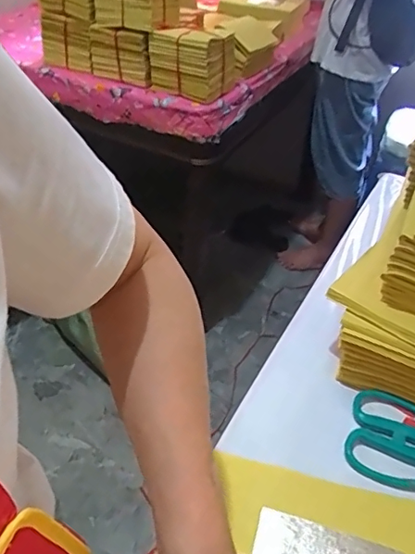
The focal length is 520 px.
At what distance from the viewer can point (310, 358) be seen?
656mm

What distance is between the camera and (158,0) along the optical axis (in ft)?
3.829

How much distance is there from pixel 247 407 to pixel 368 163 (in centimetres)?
132.9

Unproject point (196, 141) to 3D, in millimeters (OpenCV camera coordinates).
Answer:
(-26, -327, 1237)

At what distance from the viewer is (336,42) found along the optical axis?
1418 mm

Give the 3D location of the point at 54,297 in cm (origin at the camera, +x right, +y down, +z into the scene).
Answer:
(-8.0, 1.1, 27.2)

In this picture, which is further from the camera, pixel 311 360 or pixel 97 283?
pixel 311 360

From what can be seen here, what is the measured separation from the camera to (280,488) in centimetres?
42.4

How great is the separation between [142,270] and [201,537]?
153 millimetres

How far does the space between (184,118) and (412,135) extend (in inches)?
39.41

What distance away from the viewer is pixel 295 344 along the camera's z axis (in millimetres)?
665

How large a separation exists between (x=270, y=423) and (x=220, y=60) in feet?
2.769

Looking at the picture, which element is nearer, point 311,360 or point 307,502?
point 307,502

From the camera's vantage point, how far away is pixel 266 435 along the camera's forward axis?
0.681 meters

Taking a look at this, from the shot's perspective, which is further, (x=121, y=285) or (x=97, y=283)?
(x=121, y=285)

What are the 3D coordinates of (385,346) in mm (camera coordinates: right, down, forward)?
(155, 60, 470)

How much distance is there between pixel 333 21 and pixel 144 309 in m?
1.373

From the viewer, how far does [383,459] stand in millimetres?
455

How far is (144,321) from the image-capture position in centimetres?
32.8

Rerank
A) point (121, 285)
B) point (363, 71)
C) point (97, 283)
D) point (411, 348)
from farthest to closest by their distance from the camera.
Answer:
point (363, 71) → point (411, 348) → point (121, 285) → point (97, 283)

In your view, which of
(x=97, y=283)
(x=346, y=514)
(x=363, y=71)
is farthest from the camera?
(x=363, y=71)

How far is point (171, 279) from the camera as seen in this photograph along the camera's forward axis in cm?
34.6
